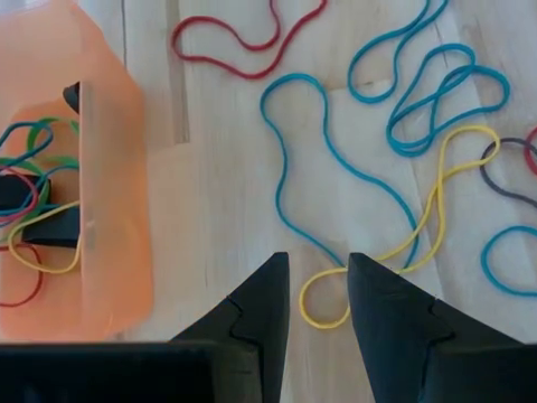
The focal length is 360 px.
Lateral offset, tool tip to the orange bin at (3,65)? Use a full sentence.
Compared with the fingertips, the orange bin at (3,65) sits off to the side by 7.5 inches left.

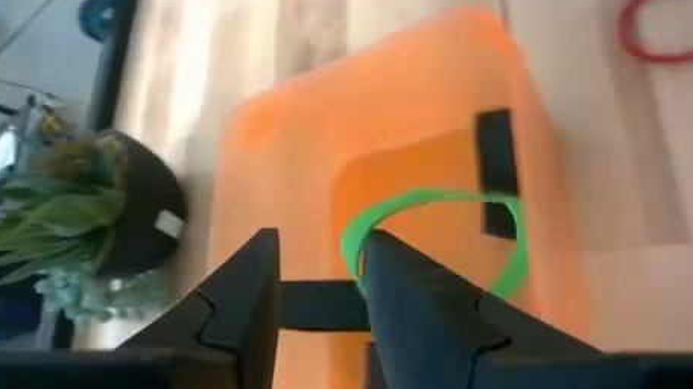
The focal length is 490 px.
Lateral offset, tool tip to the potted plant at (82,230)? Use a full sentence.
Compared with the fingertips, the potted plant at (82,230) sits off to the side by 4.6 inches left.

